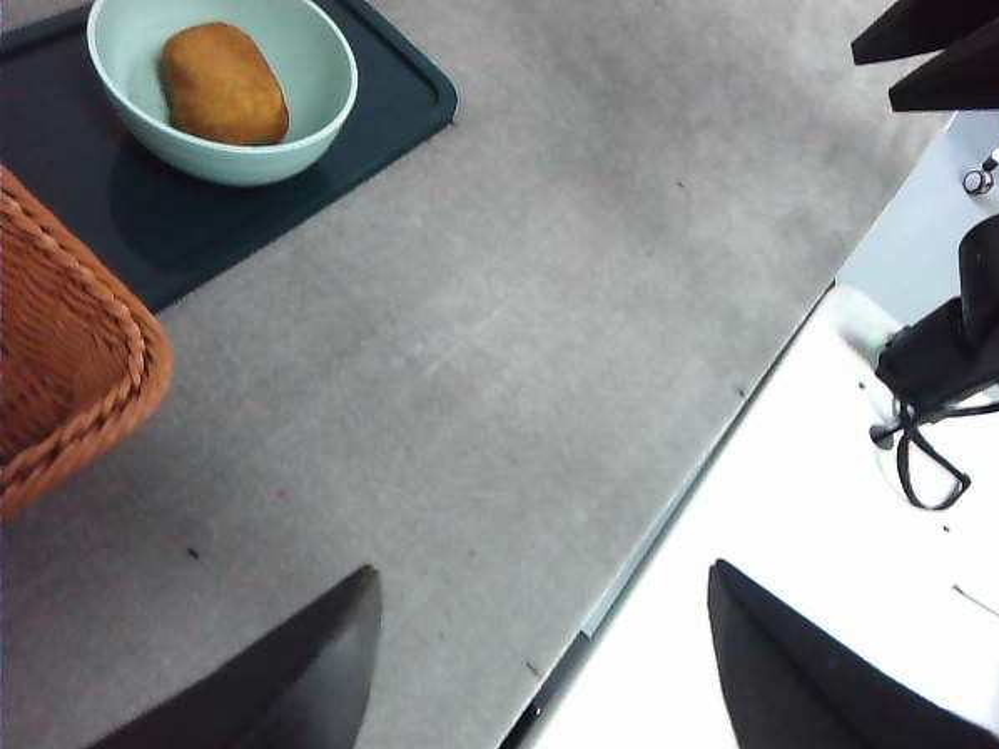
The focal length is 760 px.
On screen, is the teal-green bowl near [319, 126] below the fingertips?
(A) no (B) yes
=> (A) no
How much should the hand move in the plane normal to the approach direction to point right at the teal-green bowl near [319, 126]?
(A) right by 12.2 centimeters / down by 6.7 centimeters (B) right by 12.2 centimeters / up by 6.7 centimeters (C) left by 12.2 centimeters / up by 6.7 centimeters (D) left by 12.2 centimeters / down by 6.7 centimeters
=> (C) left by 12.2 centimeters / up by 6.7 centimeters
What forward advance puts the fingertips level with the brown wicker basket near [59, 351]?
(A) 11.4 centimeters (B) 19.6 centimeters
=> (B) 19.6 centimeters
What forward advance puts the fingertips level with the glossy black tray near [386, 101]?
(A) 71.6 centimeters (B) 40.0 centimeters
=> (B) 40.0 centimeters
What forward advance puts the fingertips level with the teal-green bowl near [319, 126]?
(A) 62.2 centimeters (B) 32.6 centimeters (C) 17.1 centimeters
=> (B) 32.6 centimeters
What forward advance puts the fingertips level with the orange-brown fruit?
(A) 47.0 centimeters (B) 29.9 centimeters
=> (B) 29.9 centimeters
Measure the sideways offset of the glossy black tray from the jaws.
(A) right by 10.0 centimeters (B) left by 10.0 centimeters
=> (B) left by 10.0 centimeters
